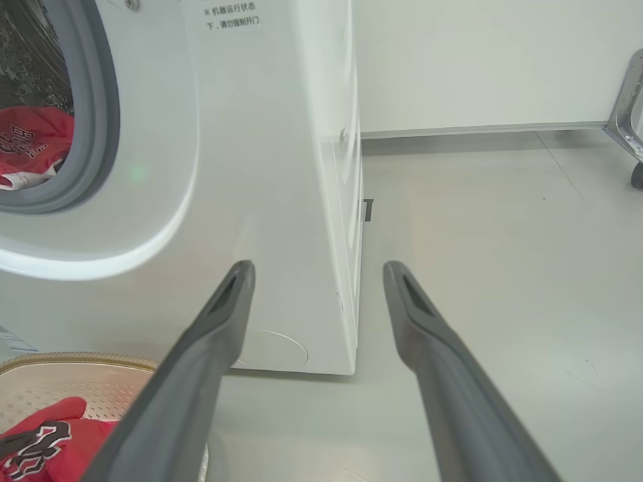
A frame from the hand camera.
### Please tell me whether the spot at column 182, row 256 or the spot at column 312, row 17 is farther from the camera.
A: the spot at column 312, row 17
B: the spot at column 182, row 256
B

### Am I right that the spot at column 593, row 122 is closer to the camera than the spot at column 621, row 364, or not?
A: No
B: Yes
A

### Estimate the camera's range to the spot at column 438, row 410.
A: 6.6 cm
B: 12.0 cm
A

